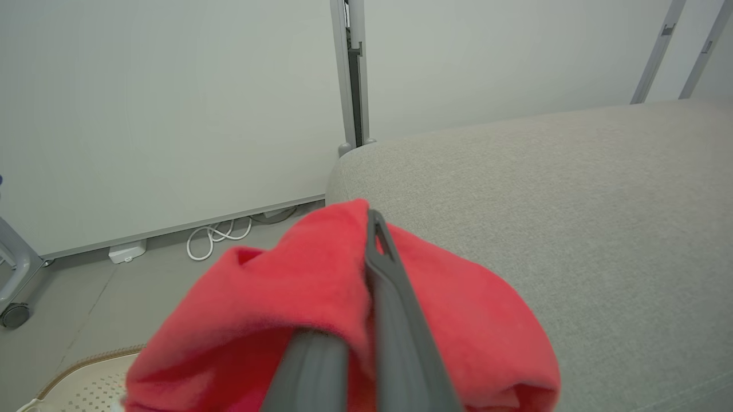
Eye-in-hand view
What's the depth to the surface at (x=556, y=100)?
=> Close to 36.1 inches.
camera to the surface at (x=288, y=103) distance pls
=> Looks like 28.4 inches.
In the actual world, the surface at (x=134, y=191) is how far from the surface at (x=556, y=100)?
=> The distance is about 51.6 inches.
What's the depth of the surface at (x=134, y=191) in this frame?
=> Maybe 29.1 inches.
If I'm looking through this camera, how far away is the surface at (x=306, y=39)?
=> The surface at (x=306, y=39) sits about 25.7 inches away.
